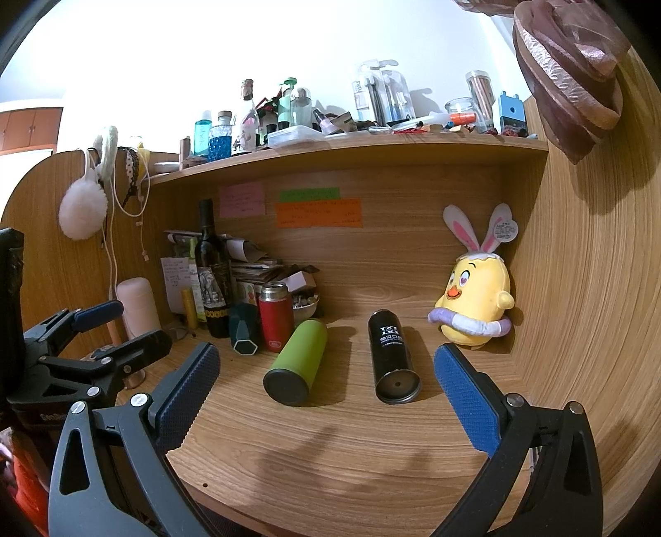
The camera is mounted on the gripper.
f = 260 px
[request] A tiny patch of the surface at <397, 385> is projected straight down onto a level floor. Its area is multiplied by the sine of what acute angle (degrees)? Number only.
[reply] 2
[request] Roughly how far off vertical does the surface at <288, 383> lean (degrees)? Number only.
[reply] 3
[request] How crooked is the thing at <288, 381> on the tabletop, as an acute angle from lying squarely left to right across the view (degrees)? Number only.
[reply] 82
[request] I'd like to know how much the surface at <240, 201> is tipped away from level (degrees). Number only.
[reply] 89
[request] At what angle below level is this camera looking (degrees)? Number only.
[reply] 14
